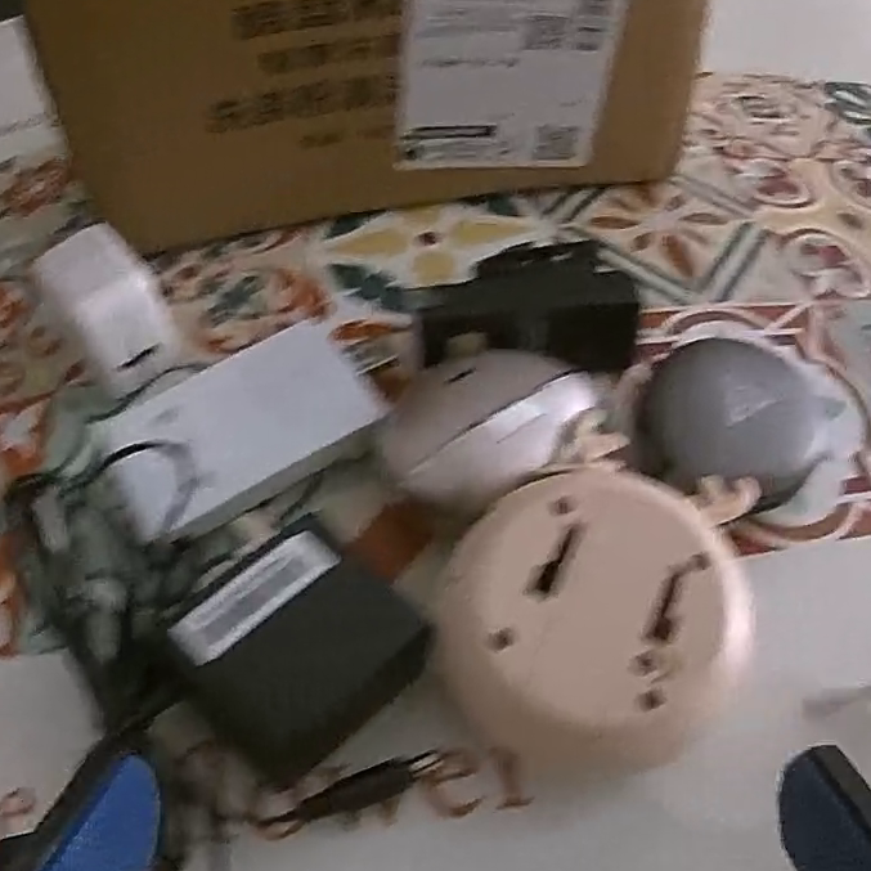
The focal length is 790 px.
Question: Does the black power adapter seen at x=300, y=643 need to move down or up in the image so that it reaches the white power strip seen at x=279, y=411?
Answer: Up

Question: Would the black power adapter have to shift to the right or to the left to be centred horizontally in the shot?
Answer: Right

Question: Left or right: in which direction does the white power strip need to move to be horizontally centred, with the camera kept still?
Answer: Right

